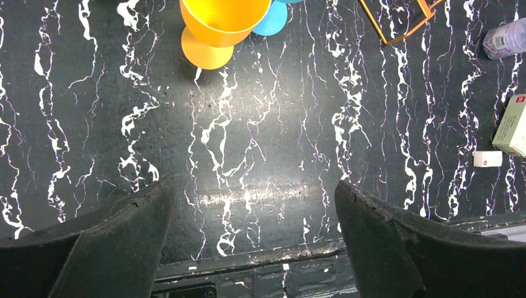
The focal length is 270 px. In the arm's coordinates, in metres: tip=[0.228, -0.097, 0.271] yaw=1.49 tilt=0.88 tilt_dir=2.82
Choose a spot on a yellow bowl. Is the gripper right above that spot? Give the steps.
Yellow bowl: at (221, 21)
Where the gripper would land: (209, 157)
Offset right in the image ≈ 0.009 m
Offset up in the image ≈ 0.170 m
Image right, in the arm's axes = (cos(yaw), sin(yaw)) = (cos(1.49), sin(1.49)) = (0.081, 0.997)
Image up, in the arm's axes = (-sin(yaw), cos(yaw)) = (-0.997, 0.081)
Move = offset right · image right + offset up · image up = 0.009 · (0.081, 0.997) + 0.170 · (-0.997, 0.081) = (-0.169, 0.023) m
New position = tip + move = (0.228, -0.097) + (-0.169, 0.023) = (0.059, -0.074) m
Length of the move = √((-0.169)² + 0.023²) = 0.171 m
Lined up (within 0.02 m)? 0.171 ≥ 0.02, so no
